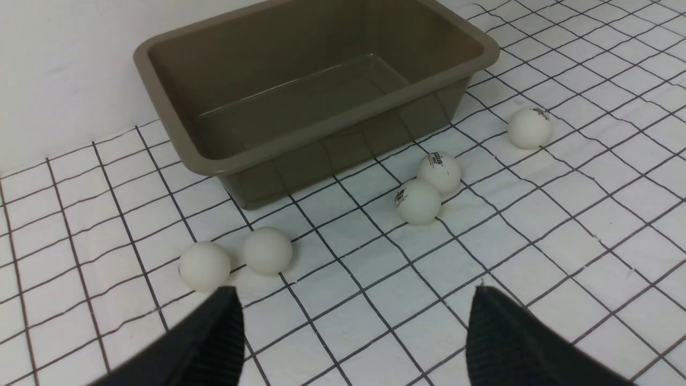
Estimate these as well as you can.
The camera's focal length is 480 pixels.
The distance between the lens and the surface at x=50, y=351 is 36.7 cm.
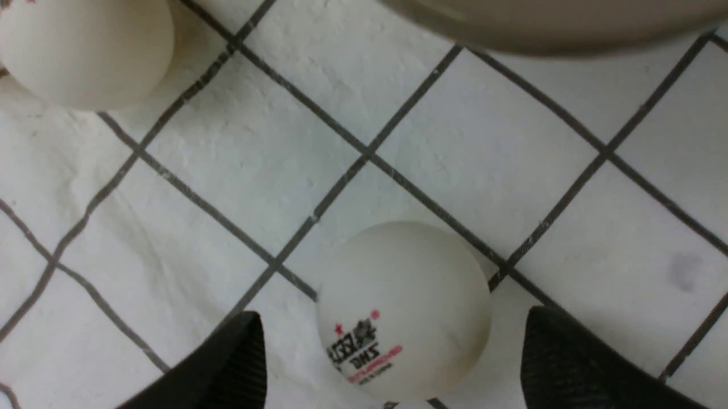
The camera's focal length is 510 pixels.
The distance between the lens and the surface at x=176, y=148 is 14.3 cm.
